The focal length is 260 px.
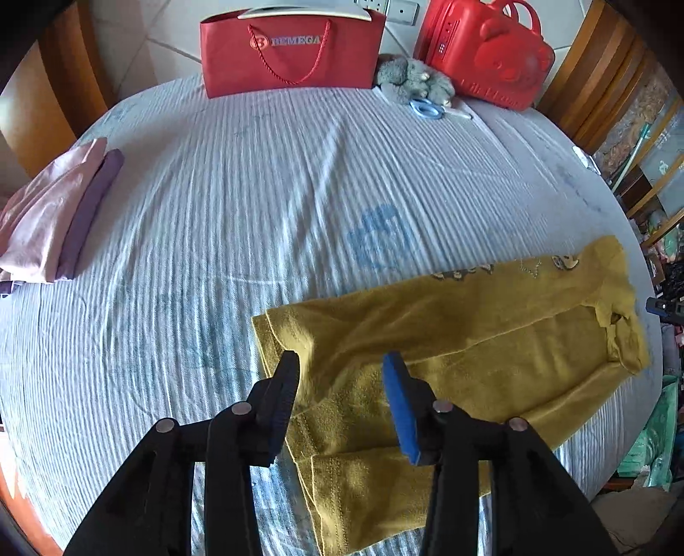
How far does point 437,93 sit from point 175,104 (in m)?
0.487

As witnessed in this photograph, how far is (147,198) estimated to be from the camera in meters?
0.247

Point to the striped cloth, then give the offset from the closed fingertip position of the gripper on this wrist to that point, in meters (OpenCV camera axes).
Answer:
[257,193], offset (-0.087, -0.139, 0.129)

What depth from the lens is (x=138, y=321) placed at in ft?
0.650

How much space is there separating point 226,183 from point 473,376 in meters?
0.315

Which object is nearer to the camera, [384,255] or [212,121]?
[384,255]

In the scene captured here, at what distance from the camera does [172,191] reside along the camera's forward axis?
0.830ft

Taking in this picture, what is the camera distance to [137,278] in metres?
0.212

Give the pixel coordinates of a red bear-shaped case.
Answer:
(487, 47)

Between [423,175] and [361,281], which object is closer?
[361,281]

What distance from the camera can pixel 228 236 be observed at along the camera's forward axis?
9.40 inches

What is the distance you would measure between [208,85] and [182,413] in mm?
471

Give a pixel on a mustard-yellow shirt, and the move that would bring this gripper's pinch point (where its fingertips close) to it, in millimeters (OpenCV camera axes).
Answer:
(449, 338), offset (91, 4, 69)

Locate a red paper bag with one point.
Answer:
(291, 51)

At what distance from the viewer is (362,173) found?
28.4cm

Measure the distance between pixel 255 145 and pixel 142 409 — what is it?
323 millimetres

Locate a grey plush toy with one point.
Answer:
[415, 81]

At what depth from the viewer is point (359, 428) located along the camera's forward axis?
16.9 cm

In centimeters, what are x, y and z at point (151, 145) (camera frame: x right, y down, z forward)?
(-29.1, -22.5, 28.3)

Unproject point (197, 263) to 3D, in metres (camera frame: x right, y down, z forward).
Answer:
(-0.135, -0.026, 0.225)

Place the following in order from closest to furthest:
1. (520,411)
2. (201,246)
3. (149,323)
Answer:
(520,411) < (149,323) < (201,246)

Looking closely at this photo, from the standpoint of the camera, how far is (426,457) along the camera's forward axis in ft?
0.213
